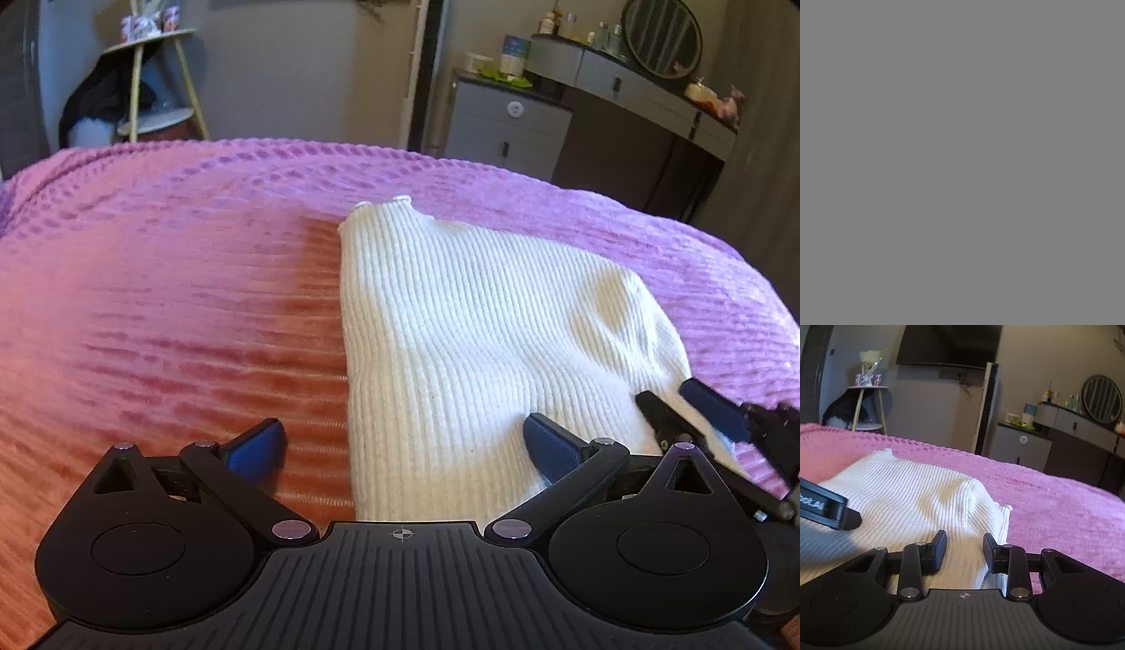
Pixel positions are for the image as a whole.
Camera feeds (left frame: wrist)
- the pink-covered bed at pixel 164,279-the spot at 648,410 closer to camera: The spot at 648,410.
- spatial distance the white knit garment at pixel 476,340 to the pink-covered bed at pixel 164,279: 18.6 cm.
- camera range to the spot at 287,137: 148.0 cm.
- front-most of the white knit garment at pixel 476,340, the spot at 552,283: The white knit garment at pixel 476,340.
